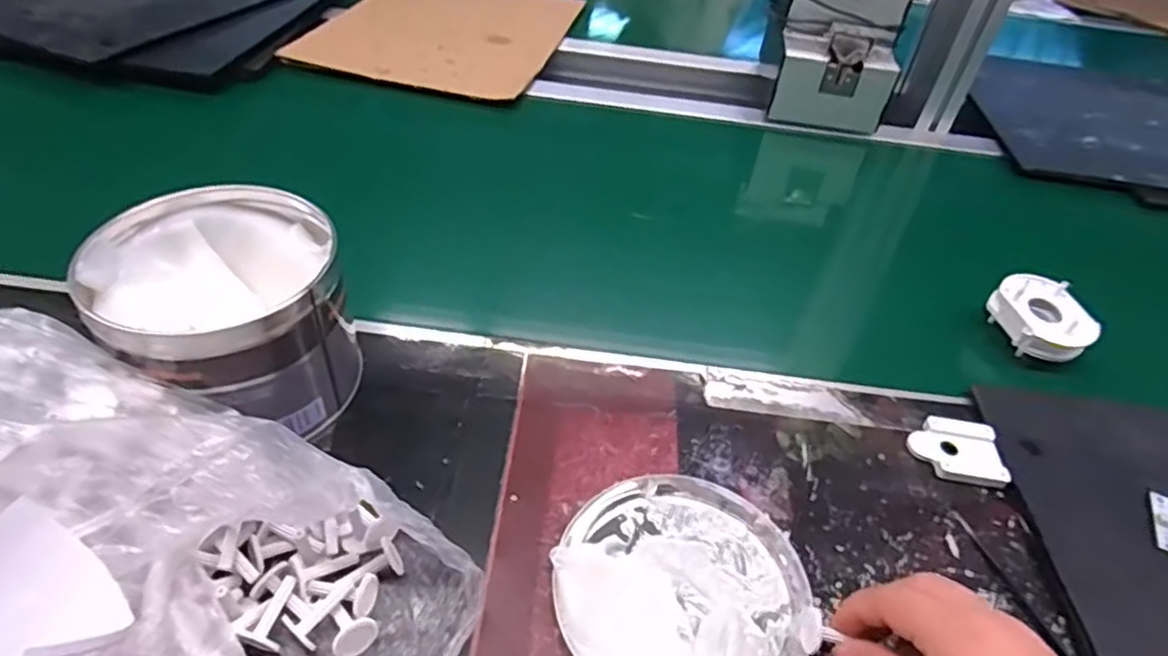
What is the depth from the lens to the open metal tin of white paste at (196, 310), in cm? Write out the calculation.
Edges: (69, 296), (346, 298)
Physical size across the view ~ 16.0 cm
Apparent size = sqrt((346 - 69)**2 + (298 - 296)**2) = 277 px
Focal length ~ 690 px
Depth = focal length * physical size / apparent size = 690 * 16.0 / 277 = 39.9 cm
